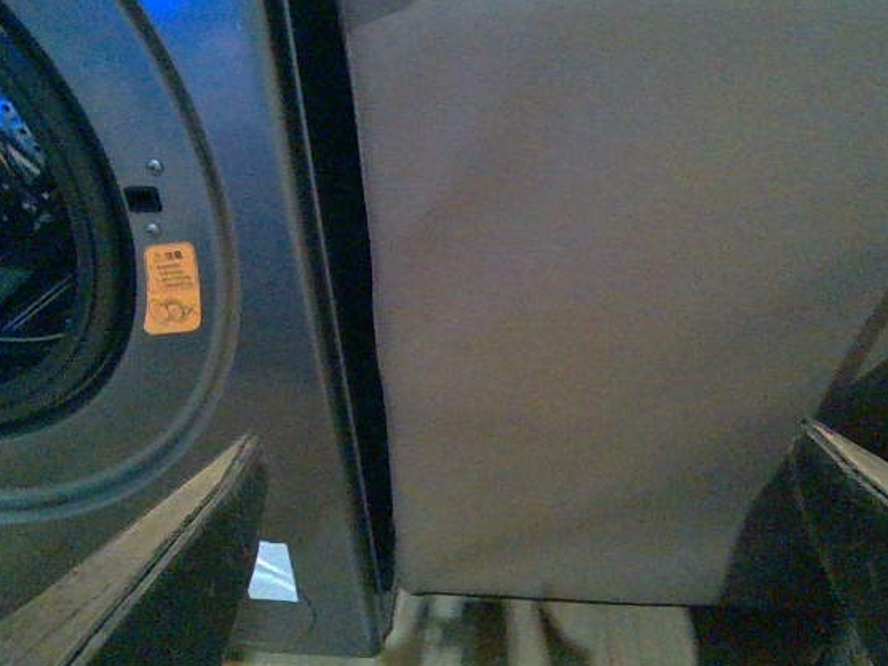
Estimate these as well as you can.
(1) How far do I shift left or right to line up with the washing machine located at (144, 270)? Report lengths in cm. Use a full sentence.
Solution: Seen from the wrist camera, the washing machine is offset from the fingertips by 20.1 cm to the left.
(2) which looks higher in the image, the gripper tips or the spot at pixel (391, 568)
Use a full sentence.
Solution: In the image, the gripper tips appear higher than the spot at pixel (391, 568).
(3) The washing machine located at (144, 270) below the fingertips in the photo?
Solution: No.
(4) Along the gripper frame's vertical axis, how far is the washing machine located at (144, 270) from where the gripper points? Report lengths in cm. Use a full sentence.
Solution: The gripper's vertical error to the washing machine located at (144, 270), expressed in its own frame, is 10.8 cm down.
